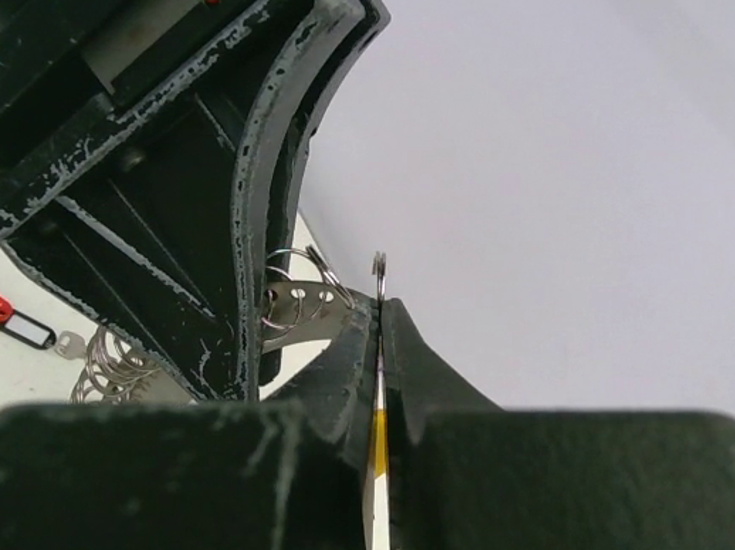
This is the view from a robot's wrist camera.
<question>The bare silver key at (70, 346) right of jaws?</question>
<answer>no</answer>
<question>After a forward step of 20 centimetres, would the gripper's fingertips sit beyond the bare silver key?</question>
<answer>yes</answer>
